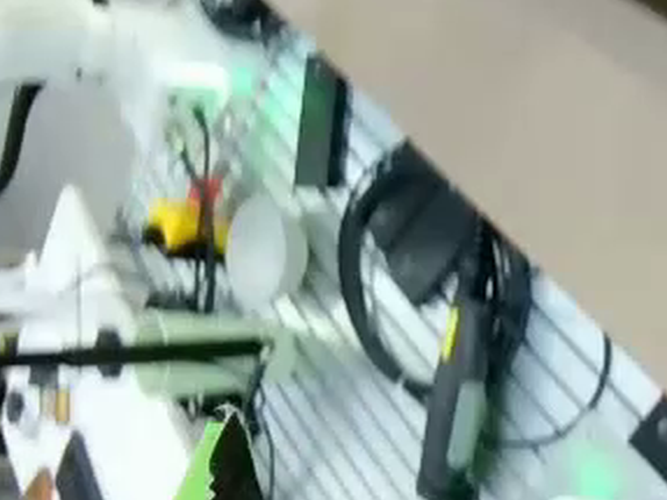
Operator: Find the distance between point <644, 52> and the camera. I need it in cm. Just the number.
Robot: 41.7
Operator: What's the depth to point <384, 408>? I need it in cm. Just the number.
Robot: 79.2
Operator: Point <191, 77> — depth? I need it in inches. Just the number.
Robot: 39.2
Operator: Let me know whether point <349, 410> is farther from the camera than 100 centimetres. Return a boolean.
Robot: false
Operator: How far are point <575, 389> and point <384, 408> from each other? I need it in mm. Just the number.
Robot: 225
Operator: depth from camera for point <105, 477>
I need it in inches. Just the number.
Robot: 45.3
